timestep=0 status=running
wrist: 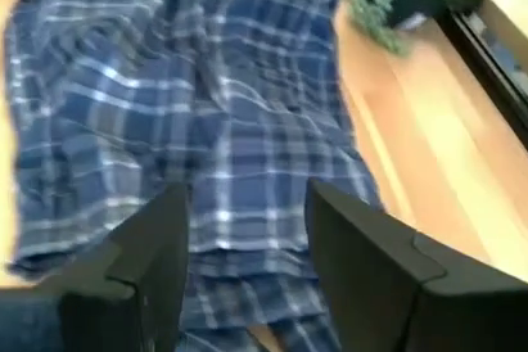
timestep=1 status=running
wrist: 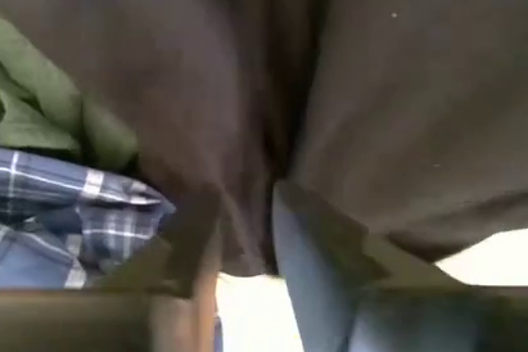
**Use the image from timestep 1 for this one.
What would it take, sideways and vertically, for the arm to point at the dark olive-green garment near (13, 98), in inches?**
The move is 3.2 inches to the left and 0.6 inches up.

